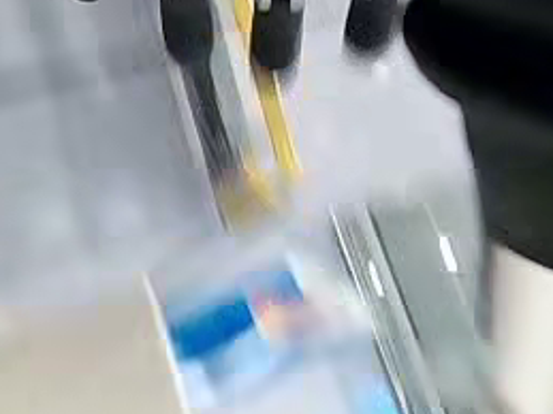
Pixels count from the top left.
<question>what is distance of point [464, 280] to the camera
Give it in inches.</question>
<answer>I'd estimate 23.5in.</answer>
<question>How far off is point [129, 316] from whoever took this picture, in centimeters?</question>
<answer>23.6cm.</answer>
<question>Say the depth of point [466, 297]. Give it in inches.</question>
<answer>Its depth is about 23.4in.</answer>
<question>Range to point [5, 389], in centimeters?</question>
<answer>Roughly 22.3cm from the viewpoint.</answer>
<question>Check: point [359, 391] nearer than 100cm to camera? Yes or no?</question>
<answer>yes</answer>
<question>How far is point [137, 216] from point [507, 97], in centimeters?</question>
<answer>approx 47.9cm</answer>
